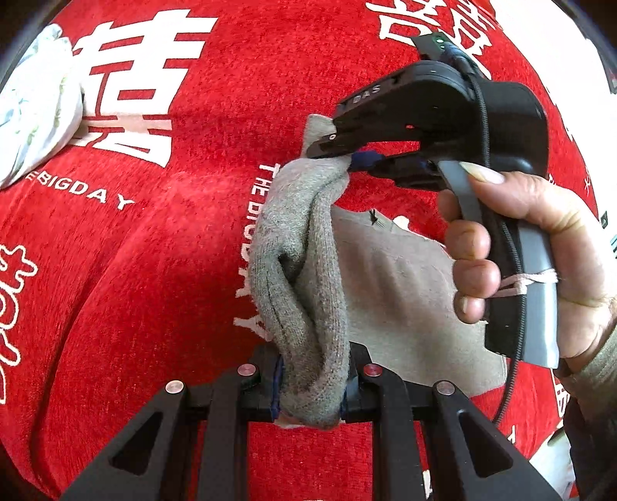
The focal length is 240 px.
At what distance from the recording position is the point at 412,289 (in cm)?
28.1

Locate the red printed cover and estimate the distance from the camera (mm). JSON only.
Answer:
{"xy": [162, 270], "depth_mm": 190}

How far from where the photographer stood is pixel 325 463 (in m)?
0.126

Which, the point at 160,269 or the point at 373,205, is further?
the point at 373,205

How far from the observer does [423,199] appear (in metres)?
0.352

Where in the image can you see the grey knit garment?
(305, 270)

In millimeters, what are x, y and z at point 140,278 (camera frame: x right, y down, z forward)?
(-159, 14, 179)

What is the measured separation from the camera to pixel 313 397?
2.88 inches

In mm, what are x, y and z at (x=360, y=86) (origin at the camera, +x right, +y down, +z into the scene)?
(67, -244, 257)

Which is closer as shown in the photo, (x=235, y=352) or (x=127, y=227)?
(x=235, y=352)

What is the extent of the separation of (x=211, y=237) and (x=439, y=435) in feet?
0.813

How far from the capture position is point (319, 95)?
263 millimetres

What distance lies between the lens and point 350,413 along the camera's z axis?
2.59 inches

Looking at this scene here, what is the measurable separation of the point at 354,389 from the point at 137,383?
154mm

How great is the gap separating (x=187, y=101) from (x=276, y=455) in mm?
424

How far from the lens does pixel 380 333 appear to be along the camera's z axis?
218mm

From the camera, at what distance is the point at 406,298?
0.871 feet

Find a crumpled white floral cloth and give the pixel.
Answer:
(37, 104)

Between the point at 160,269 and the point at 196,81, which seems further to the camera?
the point at 196,81

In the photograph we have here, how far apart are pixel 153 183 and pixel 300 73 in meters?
0.264
